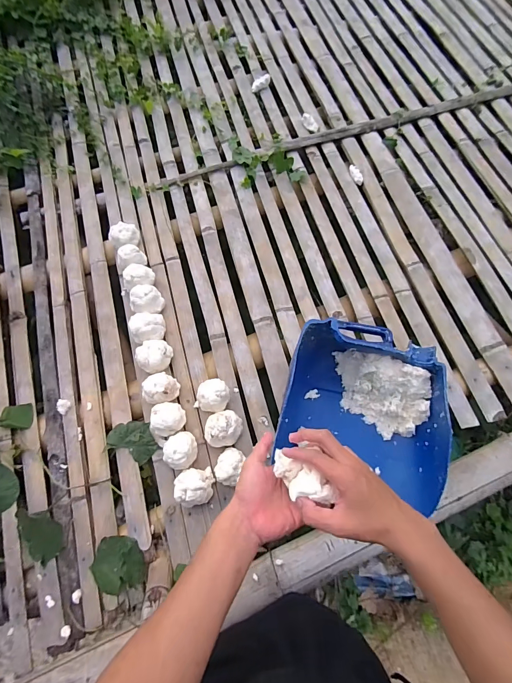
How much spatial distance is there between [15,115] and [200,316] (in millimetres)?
826

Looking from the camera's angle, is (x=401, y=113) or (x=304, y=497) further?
(x=401, y=113)

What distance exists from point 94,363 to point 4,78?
2.893 ft

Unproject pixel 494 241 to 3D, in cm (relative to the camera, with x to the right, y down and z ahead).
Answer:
(61.4, -25.8, 87.2)

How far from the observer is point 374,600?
105.6 centimetres

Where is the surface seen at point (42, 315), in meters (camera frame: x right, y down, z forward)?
(-0.521, -0.063, 0.824)

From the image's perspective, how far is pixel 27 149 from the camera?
1002 millimetres

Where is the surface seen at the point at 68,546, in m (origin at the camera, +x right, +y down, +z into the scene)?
(-0.351, 0.382, 0.632)

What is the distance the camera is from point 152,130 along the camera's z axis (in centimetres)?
104.1

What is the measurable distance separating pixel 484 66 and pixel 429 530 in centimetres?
145.1

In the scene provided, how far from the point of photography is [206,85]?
1096 millimetres

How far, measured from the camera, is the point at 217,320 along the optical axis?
31.88 inches

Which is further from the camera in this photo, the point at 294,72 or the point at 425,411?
the point at 294,72

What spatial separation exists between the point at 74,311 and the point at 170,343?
10.24 inches

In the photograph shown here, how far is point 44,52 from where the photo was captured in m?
1.14

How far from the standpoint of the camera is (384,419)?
2.231 feet

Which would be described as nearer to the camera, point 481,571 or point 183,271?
point 183,271

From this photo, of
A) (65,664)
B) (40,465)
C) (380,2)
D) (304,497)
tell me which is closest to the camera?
(304,497)

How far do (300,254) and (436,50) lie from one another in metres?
0.94

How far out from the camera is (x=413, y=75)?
43.47 inches

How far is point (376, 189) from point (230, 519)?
90.2 cm

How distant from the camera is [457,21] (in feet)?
3.92

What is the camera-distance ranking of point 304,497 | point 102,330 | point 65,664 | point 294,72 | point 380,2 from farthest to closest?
point 380,2 > point 294,72 > point 102,330 > point 65,664 > point 304,497
